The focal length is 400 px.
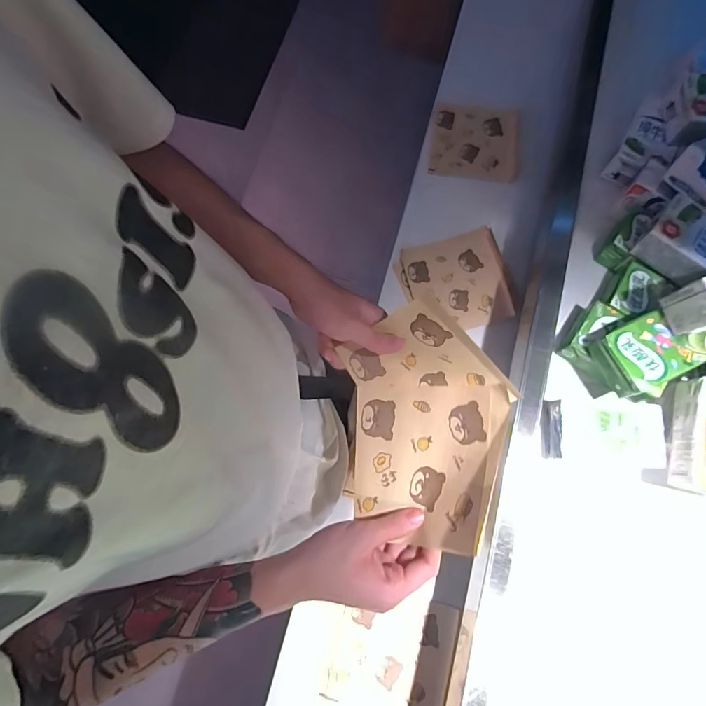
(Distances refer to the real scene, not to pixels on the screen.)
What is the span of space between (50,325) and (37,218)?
0.045 m

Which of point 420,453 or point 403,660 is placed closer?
point 420,453

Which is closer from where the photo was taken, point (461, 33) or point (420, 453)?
point (420, 453)

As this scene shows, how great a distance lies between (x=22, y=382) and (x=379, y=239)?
179.3cm

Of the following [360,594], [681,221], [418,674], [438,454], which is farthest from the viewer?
[418,674]

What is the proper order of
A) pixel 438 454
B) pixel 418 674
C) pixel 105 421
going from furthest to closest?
pixel 418 674, pixel 438 454, pixel 105 421

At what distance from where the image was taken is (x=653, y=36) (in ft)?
2.586

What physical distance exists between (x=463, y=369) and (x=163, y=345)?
0.861 feet

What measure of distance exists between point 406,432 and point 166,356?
211mm

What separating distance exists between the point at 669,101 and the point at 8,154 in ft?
2.158

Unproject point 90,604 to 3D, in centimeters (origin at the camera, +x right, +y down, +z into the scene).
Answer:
(-20.0, 19.3, 32.1)

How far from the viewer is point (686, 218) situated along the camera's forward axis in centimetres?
41.8

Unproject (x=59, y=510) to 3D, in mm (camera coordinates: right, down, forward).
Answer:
(-131, 72, 191)

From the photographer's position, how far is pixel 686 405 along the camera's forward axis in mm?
383

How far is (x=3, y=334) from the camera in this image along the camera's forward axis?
0.168 m

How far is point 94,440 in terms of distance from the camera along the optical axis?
0.671 ft

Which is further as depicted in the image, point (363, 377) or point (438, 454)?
point (363, 377)

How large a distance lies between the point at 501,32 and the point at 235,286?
119.2 cm

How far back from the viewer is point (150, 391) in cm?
23.9

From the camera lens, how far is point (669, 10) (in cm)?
74.4

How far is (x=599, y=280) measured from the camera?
1.595 feet

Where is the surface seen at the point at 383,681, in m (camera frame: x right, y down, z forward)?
(0.039, 0.404, 0.485)

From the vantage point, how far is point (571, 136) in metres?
1.079
